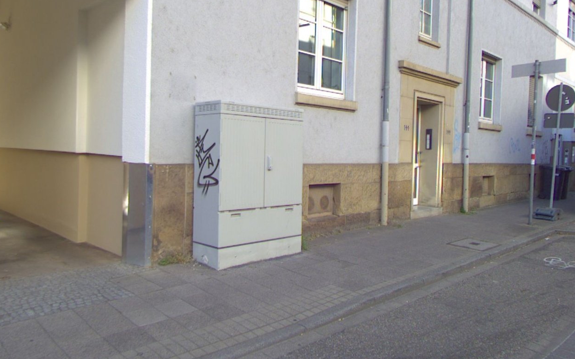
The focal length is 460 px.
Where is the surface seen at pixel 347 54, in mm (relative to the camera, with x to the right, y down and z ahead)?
(1019, -2060, 7827)

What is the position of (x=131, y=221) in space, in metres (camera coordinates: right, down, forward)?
(-1.77, 0.46, 5.13)

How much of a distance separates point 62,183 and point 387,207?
544cm

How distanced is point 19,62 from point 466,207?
9.80 m

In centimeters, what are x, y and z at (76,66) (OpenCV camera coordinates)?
(-284, -146, 595)

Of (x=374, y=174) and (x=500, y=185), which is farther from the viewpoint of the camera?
(x=500, y=185)

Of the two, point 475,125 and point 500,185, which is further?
point 500,185

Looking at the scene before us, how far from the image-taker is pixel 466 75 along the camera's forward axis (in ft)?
35.8

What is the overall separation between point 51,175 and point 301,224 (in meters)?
3.89

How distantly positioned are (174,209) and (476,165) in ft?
28.2

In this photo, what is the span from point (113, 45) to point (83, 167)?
176 cm

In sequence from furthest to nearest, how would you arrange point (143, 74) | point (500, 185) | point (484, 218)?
point (500, 185), point (484, 218), point (143, 74)

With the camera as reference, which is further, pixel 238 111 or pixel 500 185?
pixel 500 185

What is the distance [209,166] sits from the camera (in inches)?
206

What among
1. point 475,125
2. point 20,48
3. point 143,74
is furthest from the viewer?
point 475,125

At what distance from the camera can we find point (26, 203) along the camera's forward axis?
7738mm

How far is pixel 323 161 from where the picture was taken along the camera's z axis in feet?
23.6

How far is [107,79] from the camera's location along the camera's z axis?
18.3 ft

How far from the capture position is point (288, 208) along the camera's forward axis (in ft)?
19.4

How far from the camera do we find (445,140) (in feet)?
33.8

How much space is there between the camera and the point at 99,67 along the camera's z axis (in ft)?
18.9

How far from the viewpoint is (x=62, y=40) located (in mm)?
6307

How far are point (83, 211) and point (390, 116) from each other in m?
5.46
